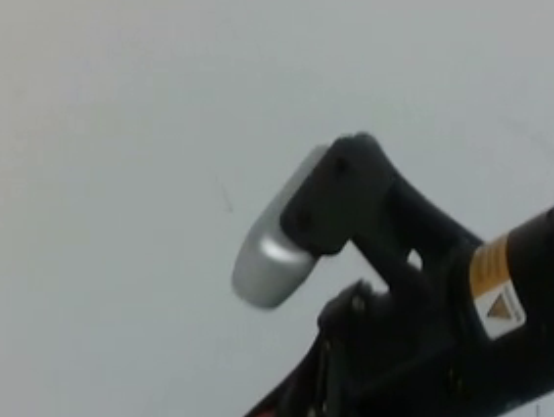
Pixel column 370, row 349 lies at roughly 18.1 inches from the camera.
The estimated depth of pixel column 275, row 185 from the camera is 26.5 inches.
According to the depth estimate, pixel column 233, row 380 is 26.6 inches from the camera.
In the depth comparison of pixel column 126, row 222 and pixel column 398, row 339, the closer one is pixel column 398, row 339.
